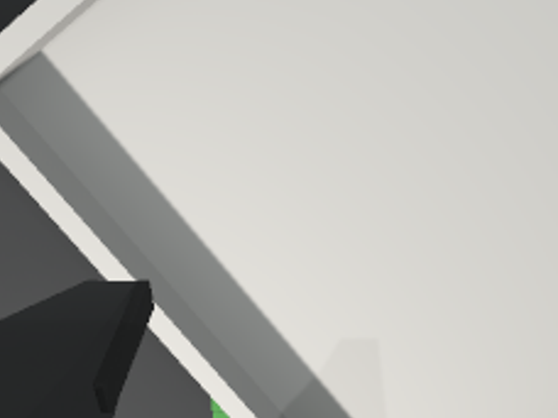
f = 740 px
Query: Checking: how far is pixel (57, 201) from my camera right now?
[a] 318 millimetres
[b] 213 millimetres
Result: [b]
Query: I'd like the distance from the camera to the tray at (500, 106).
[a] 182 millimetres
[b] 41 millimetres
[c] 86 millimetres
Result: [a]
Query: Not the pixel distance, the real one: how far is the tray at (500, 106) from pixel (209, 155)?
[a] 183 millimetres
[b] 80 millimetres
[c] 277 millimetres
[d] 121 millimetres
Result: [b]
